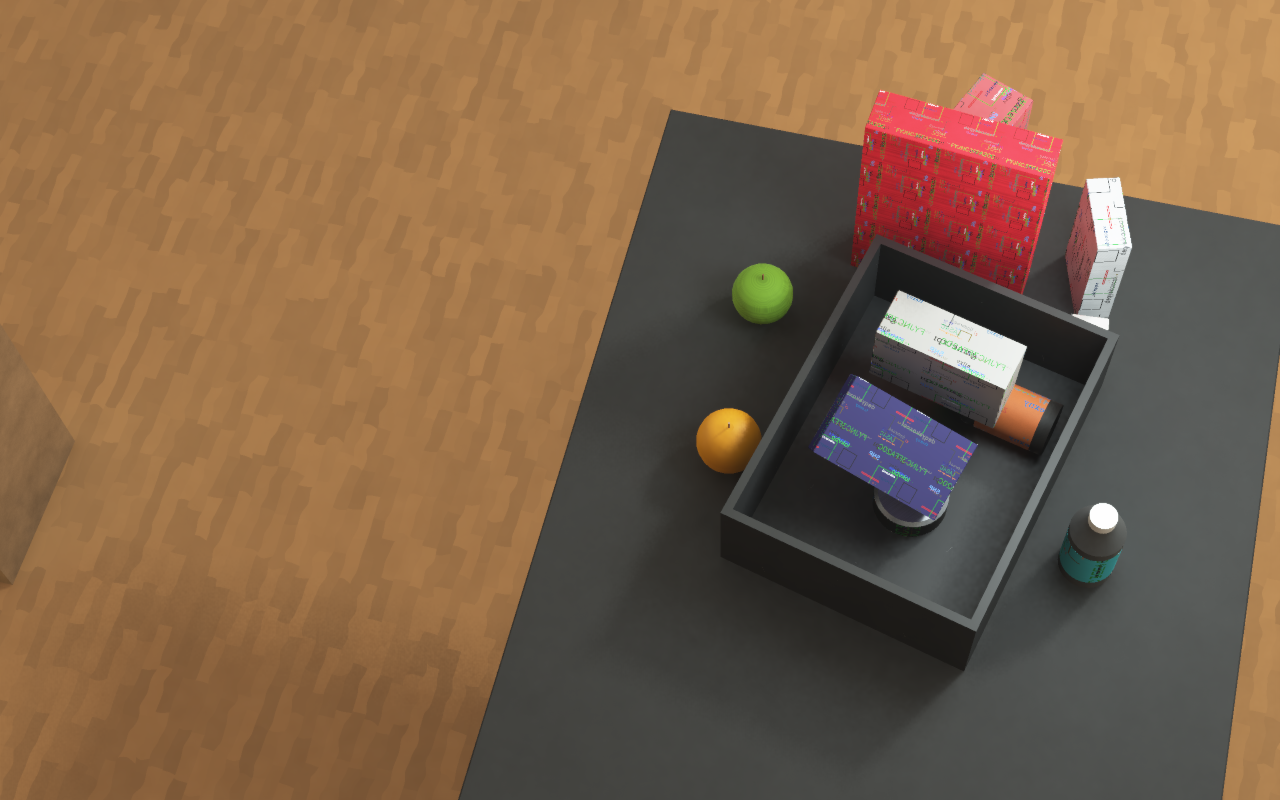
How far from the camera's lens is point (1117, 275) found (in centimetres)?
231.2

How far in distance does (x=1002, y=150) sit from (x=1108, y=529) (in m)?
0.424

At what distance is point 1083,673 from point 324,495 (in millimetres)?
1415

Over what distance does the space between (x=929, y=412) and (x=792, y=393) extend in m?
0.205

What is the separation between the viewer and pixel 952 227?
2303mm

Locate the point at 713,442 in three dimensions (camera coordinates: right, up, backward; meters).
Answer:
(0.083, -0.048, -2.276)

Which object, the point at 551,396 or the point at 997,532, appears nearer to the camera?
the point at 997,532

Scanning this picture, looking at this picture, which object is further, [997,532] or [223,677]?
[223,677]

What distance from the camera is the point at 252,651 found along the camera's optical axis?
307.9 centimetres

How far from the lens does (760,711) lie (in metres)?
2.191

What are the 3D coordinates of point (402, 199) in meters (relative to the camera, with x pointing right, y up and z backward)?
(-0.410, 0.346, -3.459)

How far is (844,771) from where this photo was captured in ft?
7.072

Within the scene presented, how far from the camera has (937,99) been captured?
351.6cm

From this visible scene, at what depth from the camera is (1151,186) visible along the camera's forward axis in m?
3.414

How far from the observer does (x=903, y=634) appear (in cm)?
220.1

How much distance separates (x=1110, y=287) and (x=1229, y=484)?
0.865 ft

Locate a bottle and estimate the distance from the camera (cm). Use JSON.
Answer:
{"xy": [1092, 545], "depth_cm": 216.3}
